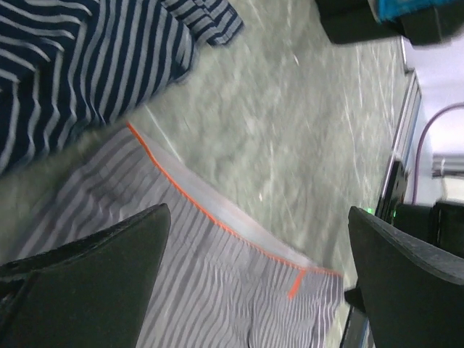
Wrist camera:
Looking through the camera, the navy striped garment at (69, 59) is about 5.1 inches away.
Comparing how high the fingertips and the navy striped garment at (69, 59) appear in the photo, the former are lower.
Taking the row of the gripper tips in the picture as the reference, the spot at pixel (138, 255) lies below it.
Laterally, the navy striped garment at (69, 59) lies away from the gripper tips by 3.1 inches left.
